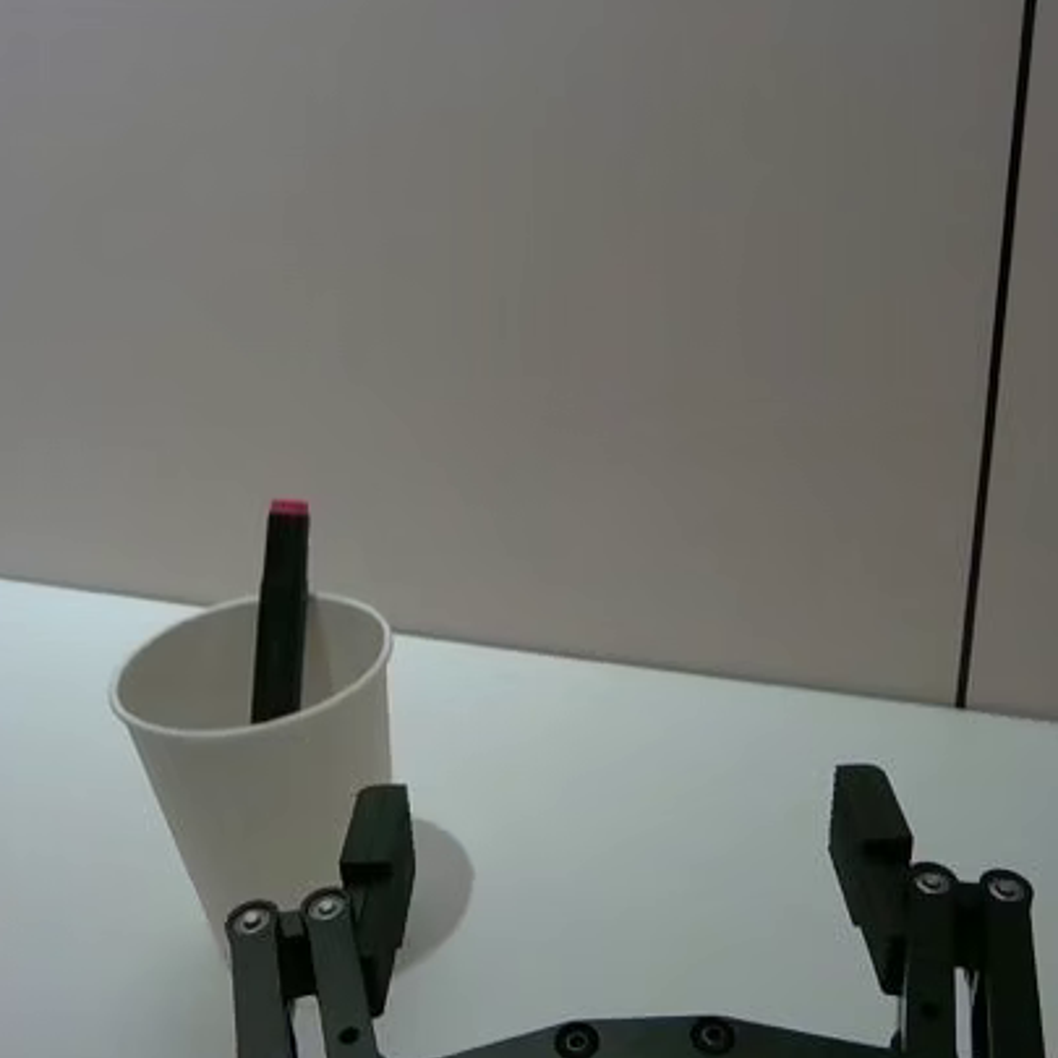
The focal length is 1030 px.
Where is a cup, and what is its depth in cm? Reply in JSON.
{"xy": [262, 753], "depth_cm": 30.2}
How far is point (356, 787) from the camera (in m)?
0.333
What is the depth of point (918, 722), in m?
0.484
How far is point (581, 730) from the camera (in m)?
0.487
